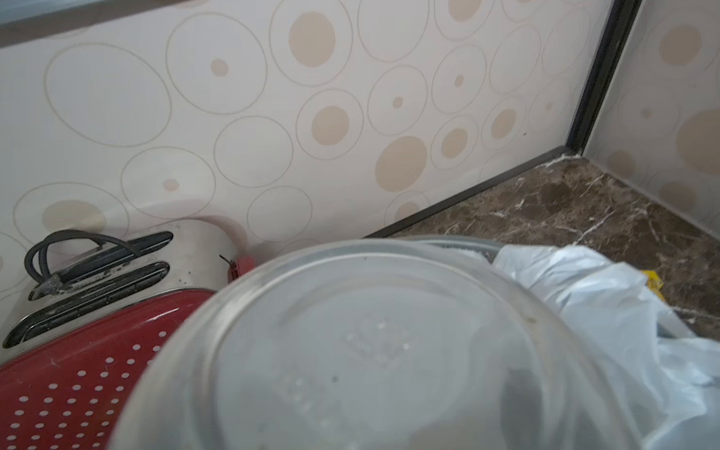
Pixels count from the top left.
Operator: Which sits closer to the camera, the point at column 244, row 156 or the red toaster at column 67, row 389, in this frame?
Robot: The nearer one is the red toaster at column 67, row 389.
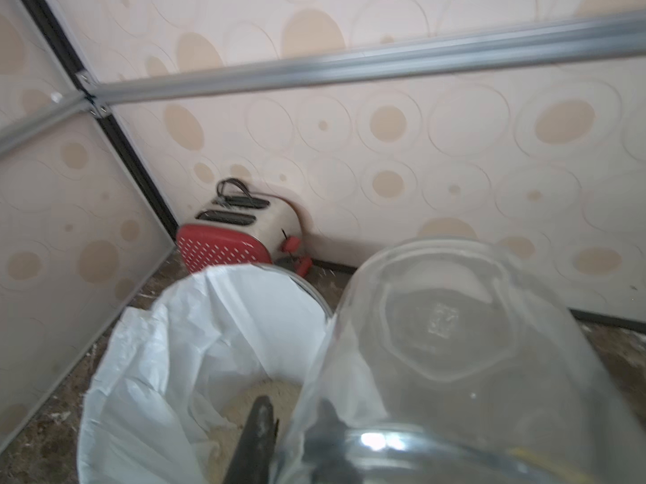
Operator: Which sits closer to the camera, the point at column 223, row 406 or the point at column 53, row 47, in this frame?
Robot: The nearer one is the point at column 223, row 406.
